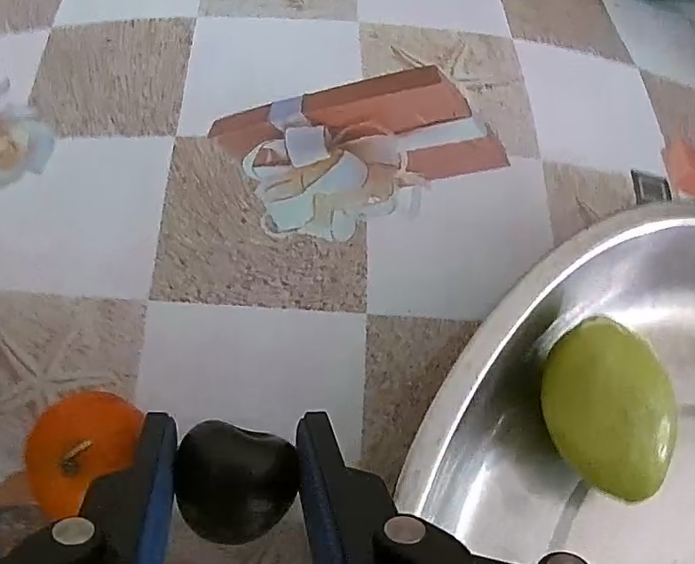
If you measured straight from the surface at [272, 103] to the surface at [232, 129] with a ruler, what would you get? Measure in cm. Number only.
2
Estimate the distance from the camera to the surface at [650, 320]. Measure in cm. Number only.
16
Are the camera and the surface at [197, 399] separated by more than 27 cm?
no
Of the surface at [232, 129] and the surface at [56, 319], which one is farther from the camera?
surface at [232, 129]
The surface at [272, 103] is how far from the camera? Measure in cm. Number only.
18
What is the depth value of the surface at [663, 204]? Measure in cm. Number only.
15
